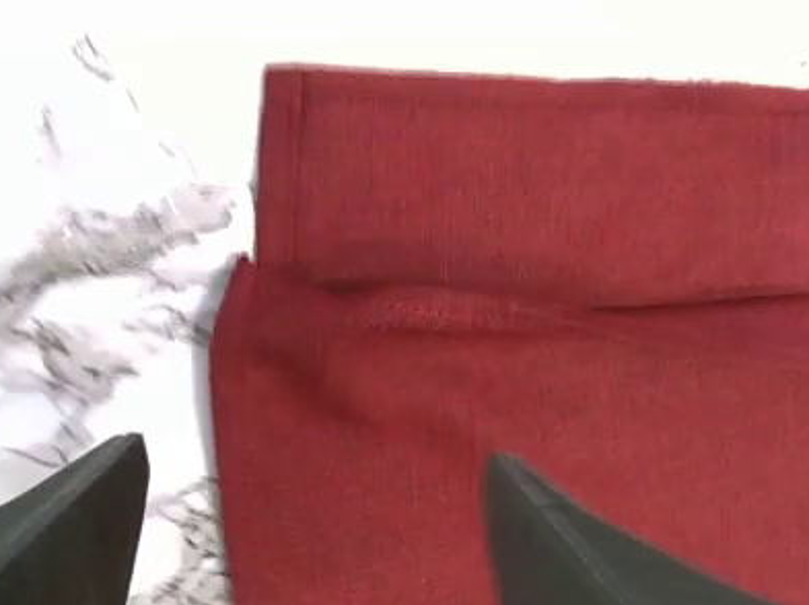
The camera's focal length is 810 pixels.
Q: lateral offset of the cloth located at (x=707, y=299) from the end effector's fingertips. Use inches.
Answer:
right by 5.3 in
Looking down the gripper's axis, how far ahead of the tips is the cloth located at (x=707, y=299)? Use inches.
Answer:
approx. 4.7 in
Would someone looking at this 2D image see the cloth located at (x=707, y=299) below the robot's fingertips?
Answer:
no
